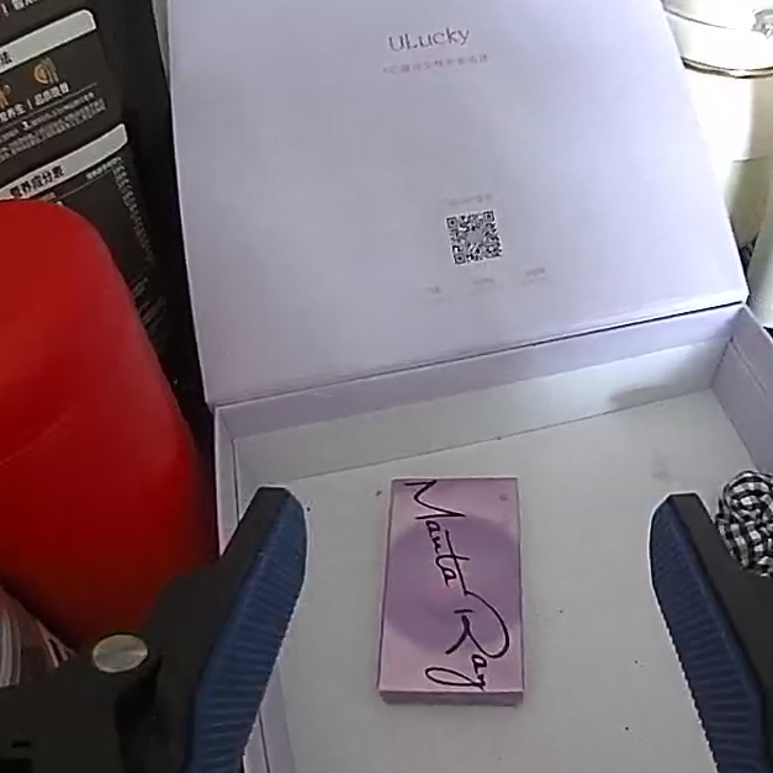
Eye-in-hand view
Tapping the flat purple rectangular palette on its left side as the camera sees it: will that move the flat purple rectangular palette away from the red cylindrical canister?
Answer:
yes
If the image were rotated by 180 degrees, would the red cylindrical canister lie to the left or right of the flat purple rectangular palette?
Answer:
right
